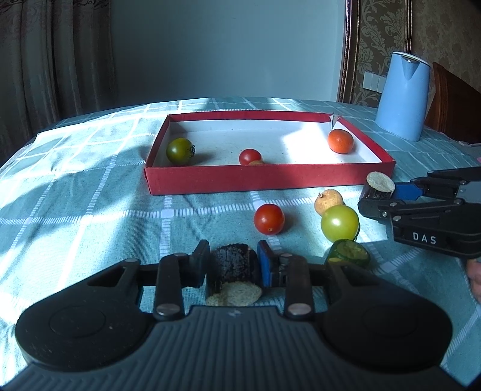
Which way, left or right, should the dark-skinned cut chunk seen at (232,266) be dragged across the image to reach the tan round fruit seen at (328,202)?
Answer:
right
width of the red tomato seen at (269,218) more than 11 mm? Reply YES or NO.
Answer:
YES
Imagine someone sliding the yellow-green tomato seen at (340,224) over to the dark-skinned cut chunk seen at (232,266). Right or left, in the image?
Answer:
left
If the dark-skinned cut chunk seen at (232,266) is the reference, is the tan round fruit seen at (328,202) farther from the camera or closer?
Answer:
farther
From the camera's point of view, does the red tomato seen at (269,218) need to move closer or farther to get to the dark-skinned cut chunk seen at (232,266)?
Answer:
closer
For moving the dark-skinned cut chunk seen at (232,266) to the tan round fruit seen at (328,202), state the direction in the image: up or down.
Answer:
up
